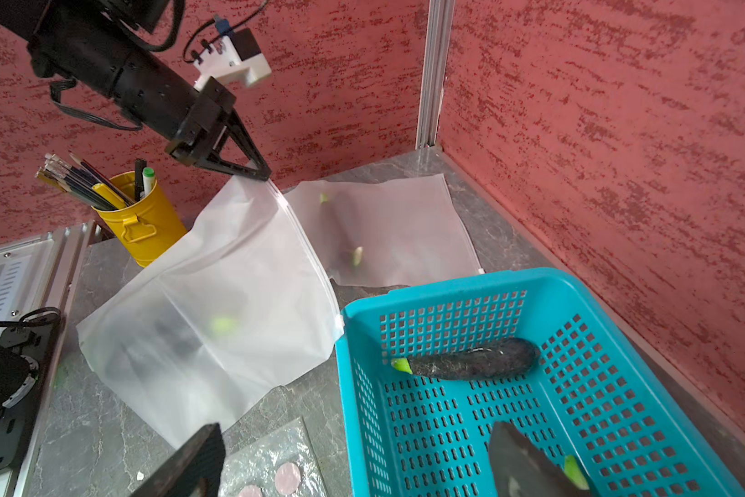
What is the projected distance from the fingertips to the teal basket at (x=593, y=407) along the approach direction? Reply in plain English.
To be level with the teal basket at (x=593, y=407), the gripper must still advance 0.15 meters.
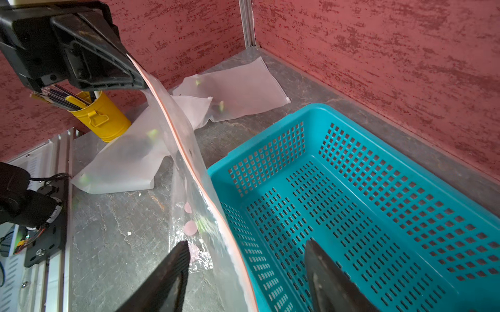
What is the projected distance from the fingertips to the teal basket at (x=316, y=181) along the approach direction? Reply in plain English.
To be level with the teal basket at (x=316, y=181), the gripper must still advance 0.23 meters.
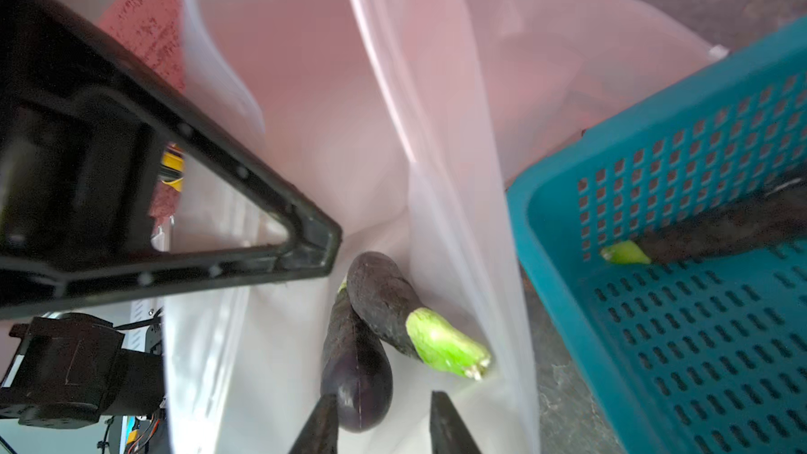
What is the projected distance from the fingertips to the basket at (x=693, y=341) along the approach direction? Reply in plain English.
To be level with the basket at (x=693, y=341), the gripper must still advance 0.08 meters.
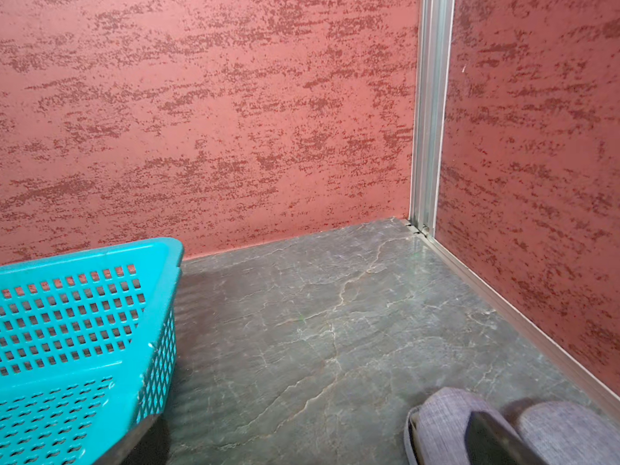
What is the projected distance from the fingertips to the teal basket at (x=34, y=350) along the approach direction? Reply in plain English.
To be level with the teal basket at (x=34, y=350), the gripper must still advance 0.15 meters.
